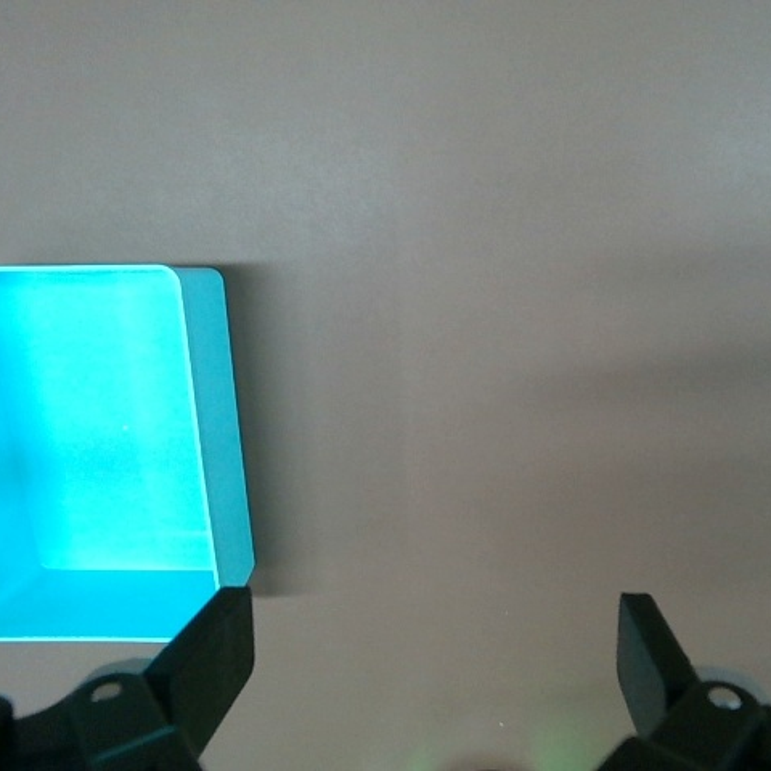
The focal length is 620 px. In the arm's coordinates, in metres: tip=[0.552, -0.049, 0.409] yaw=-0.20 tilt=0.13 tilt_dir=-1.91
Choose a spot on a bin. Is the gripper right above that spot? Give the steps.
Bin: at (224, 418)
Where the gripper would land: (472, 360)
Offset right in the image ≈ -0.220 m
Offset up in the image ≈ -0.042 m
Image right, in the arm's axes = (cos(yaw), sin(yaw)) = (cos(-0.20), sin(-0.20)) = (0.980, -0.199)
Image up, in the arm's axes = (-sin(yaw), cos(yaw)) = (0.199, 0.980)
Move = offset right × image right + offset up × image up = -0.220 × (0.980, -0.199) + (-0.042) × (0.199, 0.980) = (-0.224, 0.003) m
New position = tip + move = (0.552, -0.049) + (-0.224, 0.003) = (0.328, -0.046) m
Length of the move = √((-0.224)² + 0.003²) = 0.224 m
Lined up (within 0.02 m)? 0.224 ≥ 0.02, so no
